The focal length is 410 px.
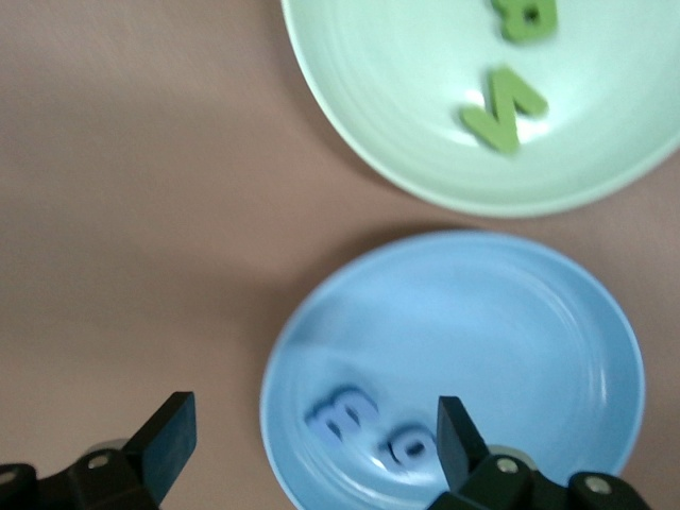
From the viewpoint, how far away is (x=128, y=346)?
0.228 m

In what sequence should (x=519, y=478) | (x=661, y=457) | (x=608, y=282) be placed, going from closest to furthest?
(x=519, y=478)
(x=608, y=282)
(x=661, y=457)

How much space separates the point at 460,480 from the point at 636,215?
0.571ft

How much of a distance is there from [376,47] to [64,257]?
190 millimetres

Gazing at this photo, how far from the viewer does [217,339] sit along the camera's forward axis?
0.227m

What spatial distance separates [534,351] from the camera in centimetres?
22.6

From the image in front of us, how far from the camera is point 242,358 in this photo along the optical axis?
0.756 ft

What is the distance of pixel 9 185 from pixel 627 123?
0.982 ft

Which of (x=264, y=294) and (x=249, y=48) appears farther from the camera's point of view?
(x=264, y=294)

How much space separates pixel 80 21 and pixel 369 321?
19.7cm

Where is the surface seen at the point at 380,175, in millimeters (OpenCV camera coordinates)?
(19, -42, 205)

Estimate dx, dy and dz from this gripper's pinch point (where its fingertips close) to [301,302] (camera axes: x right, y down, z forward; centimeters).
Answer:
(-1.2, -3.9, 5.8)

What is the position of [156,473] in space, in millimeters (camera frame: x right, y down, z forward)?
(-55, 63, 120)

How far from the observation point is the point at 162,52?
0.623 feet

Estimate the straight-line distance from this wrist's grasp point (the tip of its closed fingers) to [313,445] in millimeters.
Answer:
80

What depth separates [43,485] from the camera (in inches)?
4.22

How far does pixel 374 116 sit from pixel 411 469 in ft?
0.650

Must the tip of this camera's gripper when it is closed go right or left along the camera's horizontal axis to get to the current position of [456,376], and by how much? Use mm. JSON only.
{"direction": "right", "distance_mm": 74}

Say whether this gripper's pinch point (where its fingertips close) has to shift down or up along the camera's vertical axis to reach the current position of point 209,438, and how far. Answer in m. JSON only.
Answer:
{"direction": "down", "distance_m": 0.044}

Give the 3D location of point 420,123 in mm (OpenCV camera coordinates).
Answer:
(36, -63, 191)

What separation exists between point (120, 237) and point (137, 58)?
0.087 m

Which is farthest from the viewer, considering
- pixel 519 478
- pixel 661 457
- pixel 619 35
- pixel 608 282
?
pixel 661 457

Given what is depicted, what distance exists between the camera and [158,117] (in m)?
0.197

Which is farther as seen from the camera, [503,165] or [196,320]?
[196,320]

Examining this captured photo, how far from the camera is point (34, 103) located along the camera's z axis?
195mm

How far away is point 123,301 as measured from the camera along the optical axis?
8.70 inches
